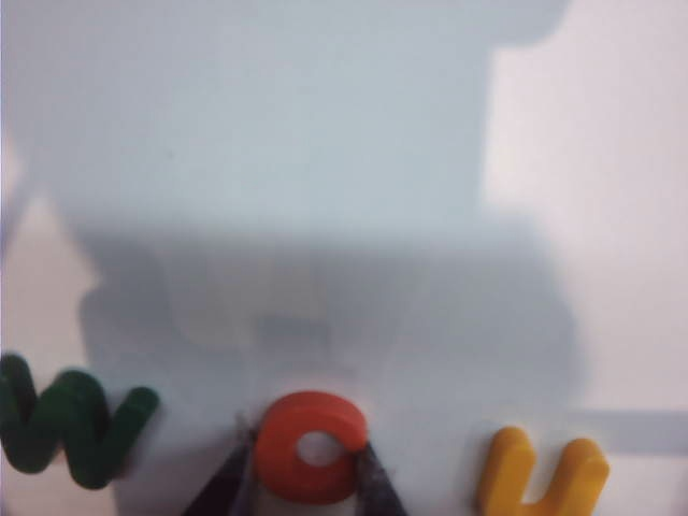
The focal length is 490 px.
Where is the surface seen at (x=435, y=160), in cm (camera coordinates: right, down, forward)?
(1.4, -1.6, 8.2)

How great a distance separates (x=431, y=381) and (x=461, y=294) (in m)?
0.02

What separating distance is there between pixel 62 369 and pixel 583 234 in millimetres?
101

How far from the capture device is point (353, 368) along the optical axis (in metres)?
0.10

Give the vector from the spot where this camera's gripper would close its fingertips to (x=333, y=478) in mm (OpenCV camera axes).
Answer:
(6, 7, 2)

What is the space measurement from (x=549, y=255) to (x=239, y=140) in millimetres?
57

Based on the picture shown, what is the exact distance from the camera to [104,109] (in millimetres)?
80

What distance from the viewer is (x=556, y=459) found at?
0.10 m

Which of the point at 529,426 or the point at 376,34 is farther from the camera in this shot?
the point at 529,426

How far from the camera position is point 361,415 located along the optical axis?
0.318 ft

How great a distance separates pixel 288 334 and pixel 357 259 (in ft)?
0.07

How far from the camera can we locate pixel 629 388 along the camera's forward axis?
95 millimetres

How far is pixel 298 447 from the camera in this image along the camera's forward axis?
0.322 ft

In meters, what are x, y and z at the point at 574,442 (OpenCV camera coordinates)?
(0.045, 0.037, 0.099)

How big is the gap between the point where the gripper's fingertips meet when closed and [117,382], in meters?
0.04

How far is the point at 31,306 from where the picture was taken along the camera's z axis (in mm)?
92

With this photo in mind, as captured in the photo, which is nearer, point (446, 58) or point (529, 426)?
point (446, 58)

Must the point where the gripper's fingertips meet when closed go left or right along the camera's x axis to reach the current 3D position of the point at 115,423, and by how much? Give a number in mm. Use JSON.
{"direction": "left", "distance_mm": 36}

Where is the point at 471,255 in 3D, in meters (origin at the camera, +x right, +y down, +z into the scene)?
(0.022, 0.000, 0.087)

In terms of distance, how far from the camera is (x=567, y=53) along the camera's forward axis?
76mm

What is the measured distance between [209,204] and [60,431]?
2.13 inches

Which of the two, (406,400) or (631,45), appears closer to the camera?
(631,45)

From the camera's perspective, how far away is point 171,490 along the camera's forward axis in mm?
106

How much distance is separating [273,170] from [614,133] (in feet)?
0.18
